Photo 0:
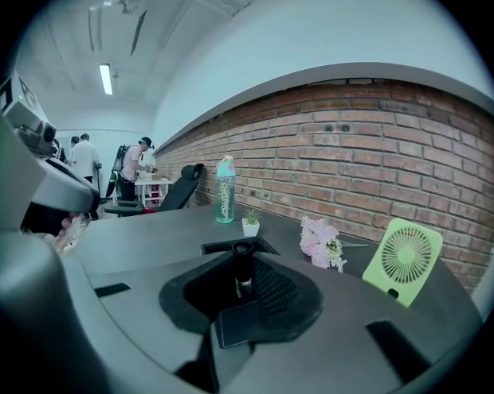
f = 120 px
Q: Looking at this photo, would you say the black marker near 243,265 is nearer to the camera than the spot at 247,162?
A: Yes
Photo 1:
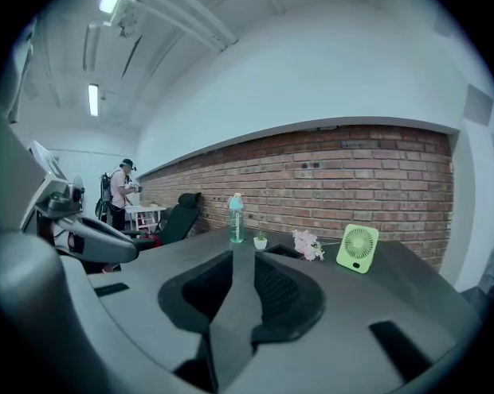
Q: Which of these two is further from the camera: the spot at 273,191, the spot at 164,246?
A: The spot at 273,191.
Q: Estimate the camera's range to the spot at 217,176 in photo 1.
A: I'd estimate 1112 mm.
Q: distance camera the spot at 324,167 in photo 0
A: About 464 mm.
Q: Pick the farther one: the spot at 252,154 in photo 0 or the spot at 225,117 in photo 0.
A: The spot at 225,117 in photo 0 lies farther out.
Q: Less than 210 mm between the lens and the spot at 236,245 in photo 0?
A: Yes
